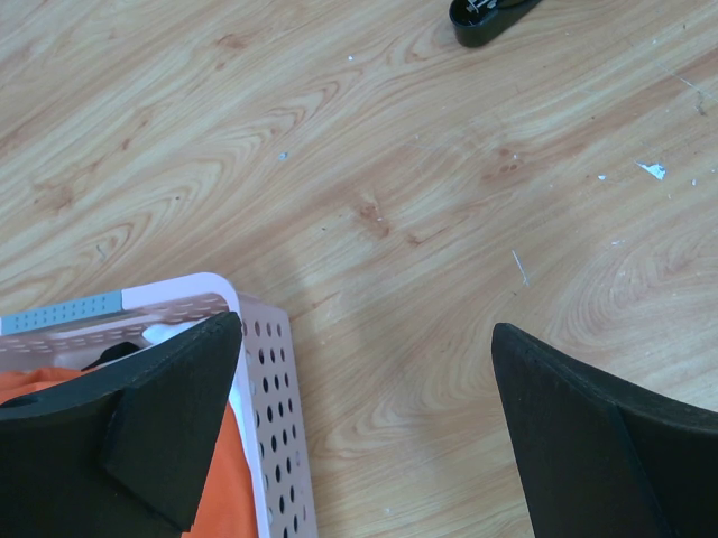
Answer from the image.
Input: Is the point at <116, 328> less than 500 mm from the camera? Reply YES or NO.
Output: YES.
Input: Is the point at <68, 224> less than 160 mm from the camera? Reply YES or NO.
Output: NO.
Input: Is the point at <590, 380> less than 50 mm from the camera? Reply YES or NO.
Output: NO.
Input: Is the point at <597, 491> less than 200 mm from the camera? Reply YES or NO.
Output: YES.
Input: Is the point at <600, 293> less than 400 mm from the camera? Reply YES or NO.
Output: YES.
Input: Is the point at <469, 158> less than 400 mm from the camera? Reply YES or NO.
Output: YES.
